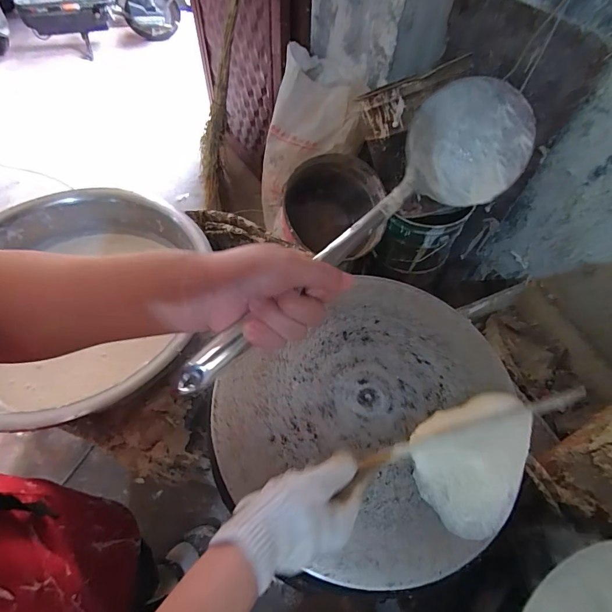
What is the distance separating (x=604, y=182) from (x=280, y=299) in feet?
3.707

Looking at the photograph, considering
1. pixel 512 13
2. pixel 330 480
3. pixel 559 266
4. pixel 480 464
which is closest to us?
pixel 330 480

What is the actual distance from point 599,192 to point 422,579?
1085 mm

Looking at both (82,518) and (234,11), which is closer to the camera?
(82,518)

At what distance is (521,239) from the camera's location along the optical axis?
131.8 centimetres

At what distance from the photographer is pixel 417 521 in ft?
1.382

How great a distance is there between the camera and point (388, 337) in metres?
0.532

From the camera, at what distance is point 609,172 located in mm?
993

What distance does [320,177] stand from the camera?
3.797ft

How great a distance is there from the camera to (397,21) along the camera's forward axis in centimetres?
102.2

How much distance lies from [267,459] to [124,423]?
38.9 cm

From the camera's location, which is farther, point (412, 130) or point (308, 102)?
point (308, 102)

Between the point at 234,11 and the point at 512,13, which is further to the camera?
the point at 234,11

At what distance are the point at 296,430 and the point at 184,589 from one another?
202 millimetres

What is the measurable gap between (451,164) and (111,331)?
31.1 centimetres

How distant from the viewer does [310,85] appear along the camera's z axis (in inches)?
50.60

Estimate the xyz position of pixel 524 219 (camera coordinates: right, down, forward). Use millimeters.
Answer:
(710, -281, 1261)

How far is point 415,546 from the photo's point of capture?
410mm

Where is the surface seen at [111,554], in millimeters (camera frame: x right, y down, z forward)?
(-310, 396, 619)

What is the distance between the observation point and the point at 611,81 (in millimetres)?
889

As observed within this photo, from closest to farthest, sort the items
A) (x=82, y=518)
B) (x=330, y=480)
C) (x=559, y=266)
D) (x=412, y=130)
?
(x=412, y=130) → (x=330, y=480) → (x=82, y=518) → (x=559, y=266)

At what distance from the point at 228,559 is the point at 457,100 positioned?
0.401m

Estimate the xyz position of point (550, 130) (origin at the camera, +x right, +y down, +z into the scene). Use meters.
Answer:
(0.657, -0.471, 1.042)
